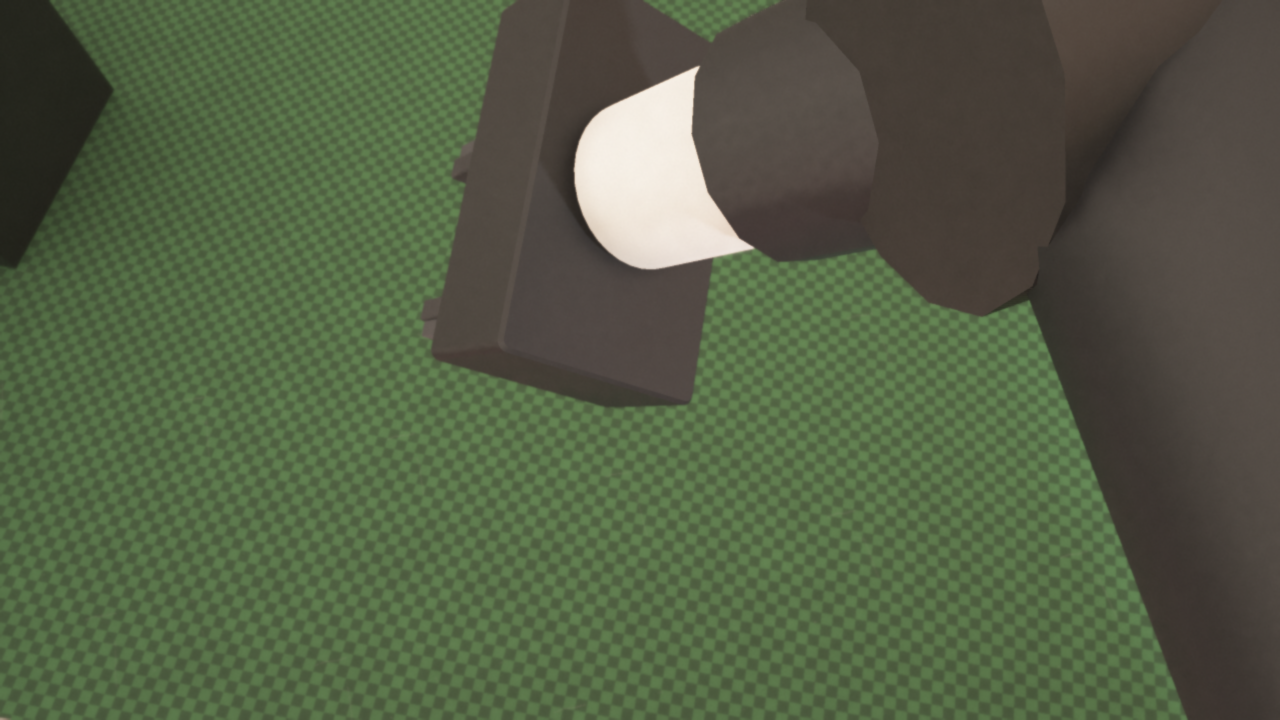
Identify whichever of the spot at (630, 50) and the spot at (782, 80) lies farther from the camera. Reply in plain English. That would be the spot at (630, 50).
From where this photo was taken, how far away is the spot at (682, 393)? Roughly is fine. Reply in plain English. 24 centimetres, roughly.
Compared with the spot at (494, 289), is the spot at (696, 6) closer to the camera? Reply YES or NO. NO
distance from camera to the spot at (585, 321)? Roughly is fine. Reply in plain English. 22 centimetres.
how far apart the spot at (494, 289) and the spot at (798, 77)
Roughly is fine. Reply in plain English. About 9 centimetres, straight-line.
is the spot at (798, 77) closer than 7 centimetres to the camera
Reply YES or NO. NO
